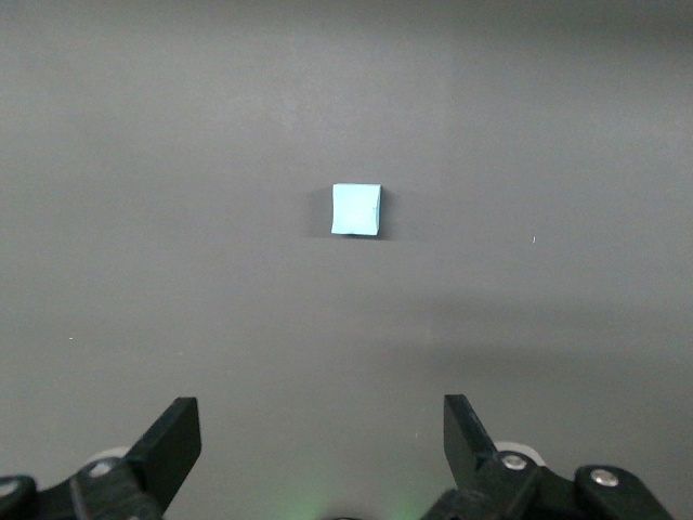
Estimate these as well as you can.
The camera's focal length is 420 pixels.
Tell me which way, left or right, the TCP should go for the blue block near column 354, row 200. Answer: right
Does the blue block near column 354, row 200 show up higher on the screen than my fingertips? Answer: yes
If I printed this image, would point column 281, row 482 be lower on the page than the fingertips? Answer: yes
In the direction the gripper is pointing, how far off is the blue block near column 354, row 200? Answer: about 0.399 metres
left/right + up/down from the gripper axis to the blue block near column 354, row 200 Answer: 0.016 metres to the right, then 0.111 metres up
